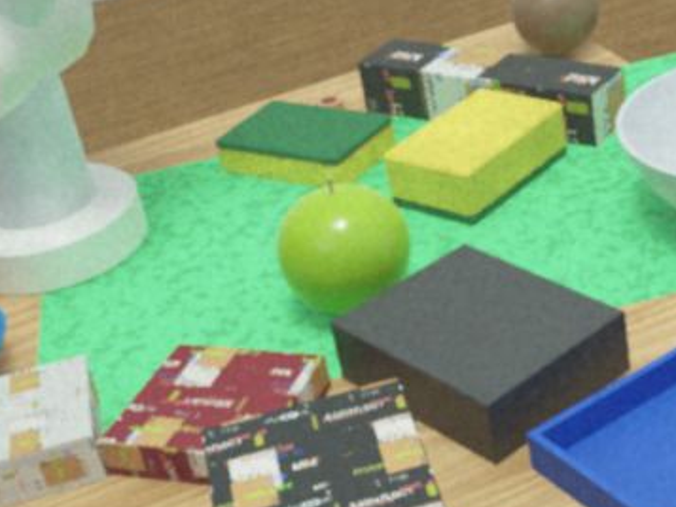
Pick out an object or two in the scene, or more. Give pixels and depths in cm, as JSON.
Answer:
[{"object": "sponge", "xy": [305, 144], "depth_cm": 94.4}, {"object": "box", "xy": [199, 402], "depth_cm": 71.5}]

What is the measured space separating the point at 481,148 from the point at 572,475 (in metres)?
0.29

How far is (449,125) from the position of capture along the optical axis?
35.44 inches

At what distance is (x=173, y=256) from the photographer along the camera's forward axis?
2.944ft

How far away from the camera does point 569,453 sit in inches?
25.67

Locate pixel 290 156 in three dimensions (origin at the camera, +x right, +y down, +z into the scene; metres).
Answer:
(-0.031, -0.064, 0.940)

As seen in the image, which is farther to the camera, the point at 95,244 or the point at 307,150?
the point at 307,150

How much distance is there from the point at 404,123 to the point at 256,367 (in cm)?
32.4

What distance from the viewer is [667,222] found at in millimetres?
820

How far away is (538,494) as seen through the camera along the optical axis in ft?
2.09

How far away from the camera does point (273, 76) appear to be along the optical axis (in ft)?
9.54

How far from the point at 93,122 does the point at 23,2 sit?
2082 mm

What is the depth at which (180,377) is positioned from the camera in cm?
73.7

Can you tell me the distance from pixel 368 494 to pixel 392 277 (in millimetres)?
224

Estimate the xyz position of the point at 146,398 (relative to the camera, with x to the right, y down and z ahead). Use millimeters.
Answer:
(-96, 73, 727)

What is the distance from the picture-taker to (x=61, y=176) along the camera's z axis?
87.9 cm
